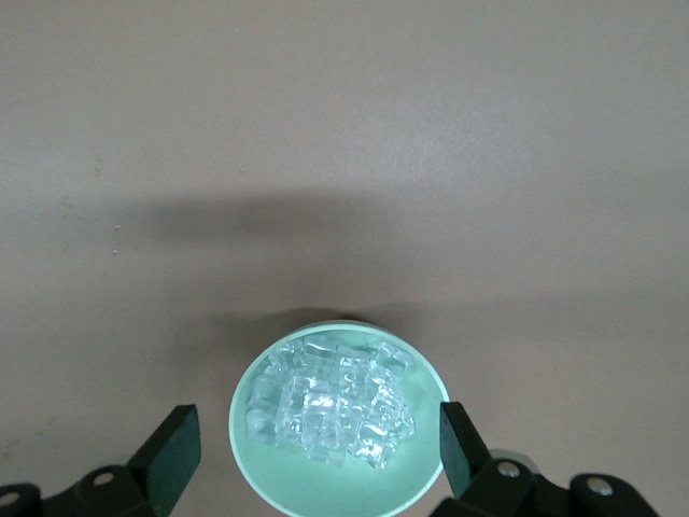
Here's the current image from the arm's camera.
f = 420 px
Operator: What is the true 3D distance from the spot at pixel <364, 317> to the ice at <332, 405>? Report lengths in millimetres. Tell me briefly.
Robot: 64 millimetres
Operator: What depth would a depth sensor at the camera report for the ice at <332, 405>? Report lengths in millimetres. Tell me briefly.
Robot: Depth: 282 millimetres.
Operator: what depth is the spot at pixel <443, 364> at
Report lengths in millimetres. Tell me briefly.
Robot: Roughly 302 millimetres.
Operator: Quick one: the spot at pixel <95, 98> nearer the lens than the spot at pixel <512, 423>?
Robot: Yes.
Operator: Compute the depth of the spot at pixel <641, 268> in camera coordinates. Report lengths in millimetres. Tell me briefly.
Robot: 288 millimetres.
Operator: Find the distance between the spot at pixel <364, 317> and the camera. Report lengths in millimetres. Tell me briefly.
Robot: Its depth is about 296 millimetres.
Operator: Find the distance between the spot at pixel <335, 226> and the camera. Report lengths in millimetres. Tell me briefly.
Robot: I'd say 283 millimetres.
